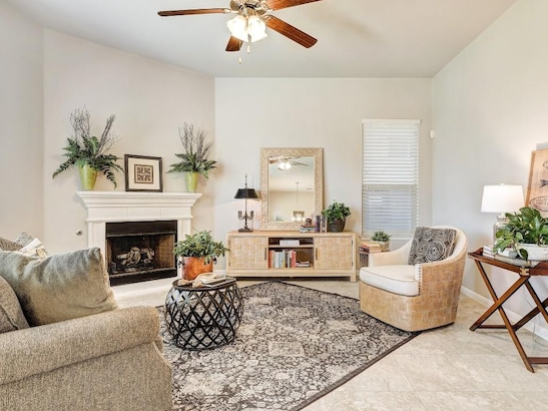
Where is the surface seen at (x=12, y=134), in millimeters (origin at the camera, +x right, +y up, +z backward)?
(-2507, 679, -3013)

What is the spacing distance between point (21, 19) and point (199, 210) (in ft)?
9.04

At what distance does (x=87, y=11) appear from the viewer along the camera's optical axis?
3.04 metres

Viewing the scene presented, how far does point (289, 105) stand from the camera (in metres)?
4.57

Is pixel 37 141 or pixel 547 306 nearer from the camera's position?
pixel 547 306

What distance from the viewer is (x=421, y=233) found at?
3097 mm

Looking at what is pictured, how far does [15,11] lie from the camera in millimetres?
3048

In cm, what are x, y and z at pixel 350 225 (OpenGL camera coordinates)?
(113, -29, -455)

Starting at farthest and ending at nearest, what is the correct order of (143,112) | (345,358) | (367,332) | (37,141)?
(143,112), (37,141), (367,332), (345,358)

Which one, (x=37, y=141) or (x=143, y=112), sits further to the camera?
(x=143, y=112)

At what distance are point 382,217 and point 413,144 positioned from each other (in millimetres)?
1166

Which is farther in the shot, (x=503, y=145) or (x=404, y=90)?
(x=404, y=90)

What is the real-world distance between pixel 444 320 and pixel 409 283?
508mm

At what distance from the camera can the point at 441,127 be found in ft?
13.8

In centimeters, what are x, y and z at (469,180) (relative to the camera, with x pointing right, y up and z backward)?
(228, 29, -353)

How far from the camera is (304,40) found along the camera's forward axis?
103 inches

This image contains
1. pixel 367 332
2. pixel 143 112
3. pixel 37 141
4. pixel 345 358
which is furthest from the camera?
pixel 143 112

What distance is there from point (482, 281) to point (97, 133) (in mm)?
4726

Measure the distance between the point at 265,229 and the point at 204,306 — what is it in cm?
233

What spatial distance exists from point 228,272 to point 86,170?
208 cm

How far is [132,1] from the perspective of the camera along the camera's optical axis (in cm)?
285

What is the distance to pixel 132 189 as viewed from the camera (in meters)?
3.94

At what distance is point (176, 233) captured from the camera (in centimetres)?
418
